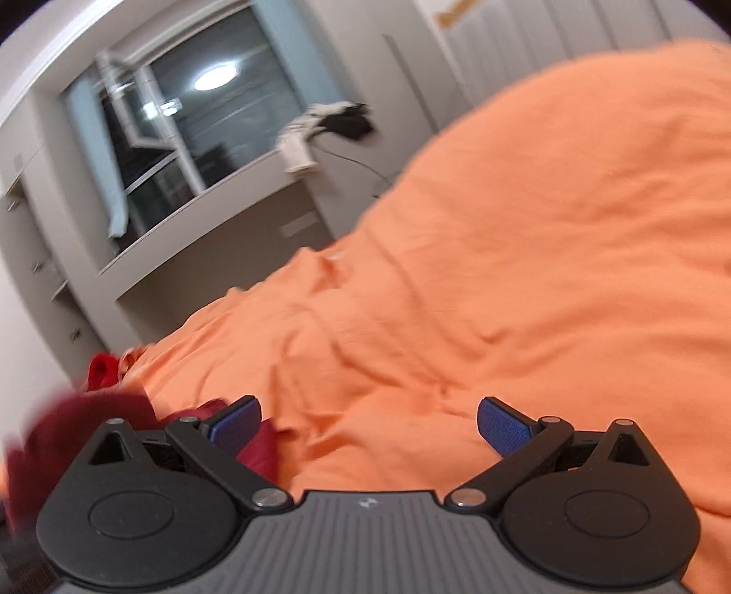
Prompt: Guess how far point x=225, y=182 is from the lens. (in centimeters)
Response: 154.2 cm.

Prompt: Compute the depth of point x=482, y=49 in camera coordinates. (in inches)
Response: 33.1 in.

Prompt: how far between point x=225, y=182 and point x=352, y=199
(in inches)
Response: 27.2 in.

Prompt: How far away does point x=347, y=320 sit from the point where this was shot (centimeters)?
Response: 32.6 cm.

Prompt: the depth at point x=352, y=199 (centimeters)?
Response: 169.8 cm.

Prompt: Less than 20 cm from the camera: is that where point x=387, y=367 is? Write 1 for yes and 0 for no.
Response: 0

